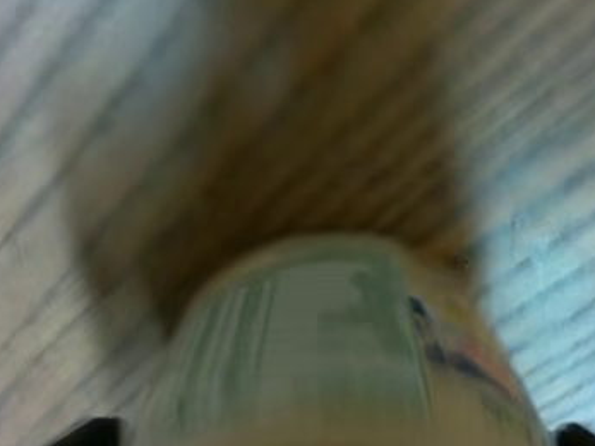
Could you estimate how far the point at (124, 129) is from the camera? 10 cm.
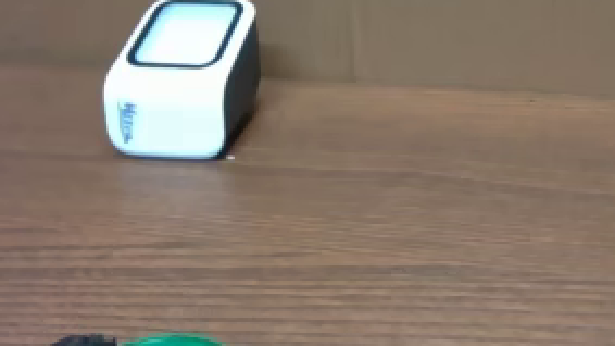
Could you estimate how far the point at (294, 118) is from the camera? 59 cm.
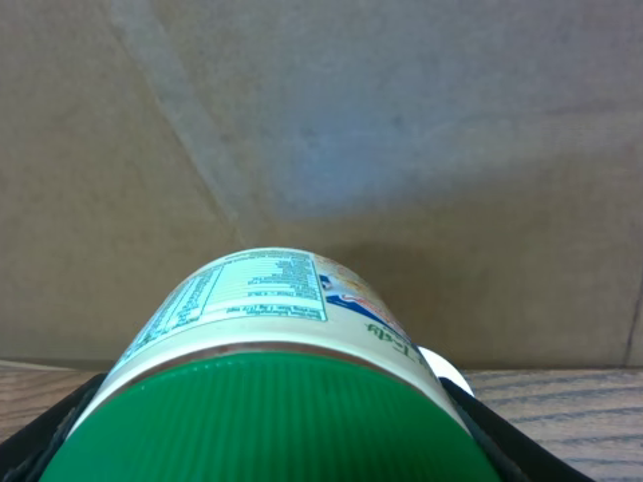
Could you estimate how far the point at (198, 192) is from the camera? 15 cm.
